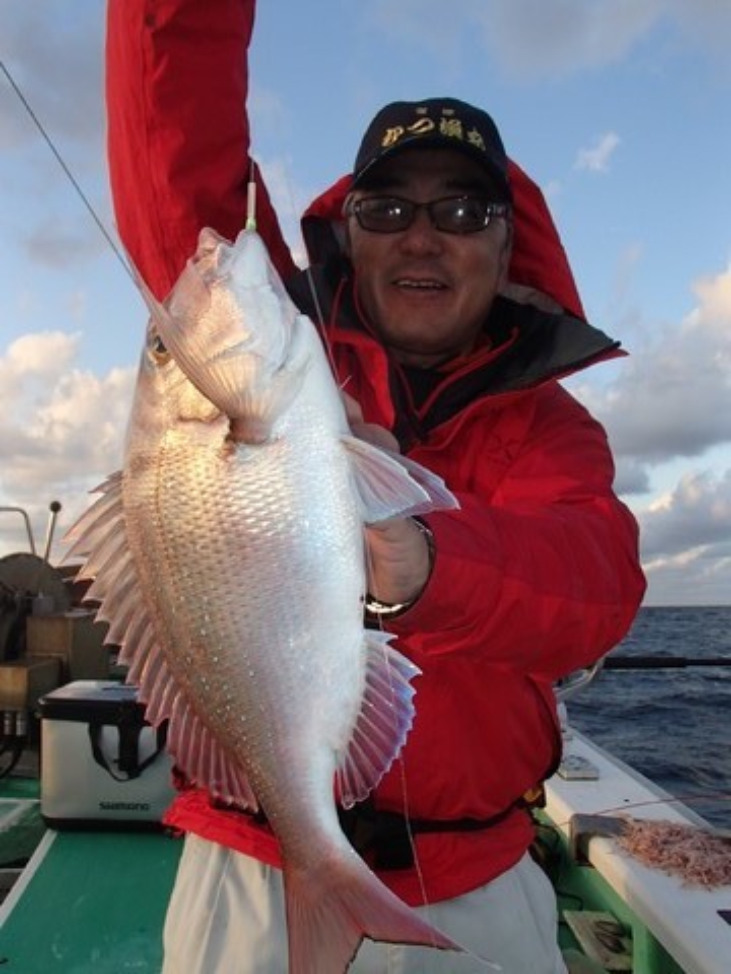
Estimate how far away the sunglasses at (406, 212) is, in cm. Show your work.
Opposite edges: (346, 212), (507, 214)
Actual size: about 17.3 cm
Apparent size = sqrt((507 - 346)^2 + (214 - 212)^2) = 161 px
Focal length: about 790 px
Distance from the camera = focal length * actual size / apparent size = 790 * 17.3 / 161 = 84.9 cm
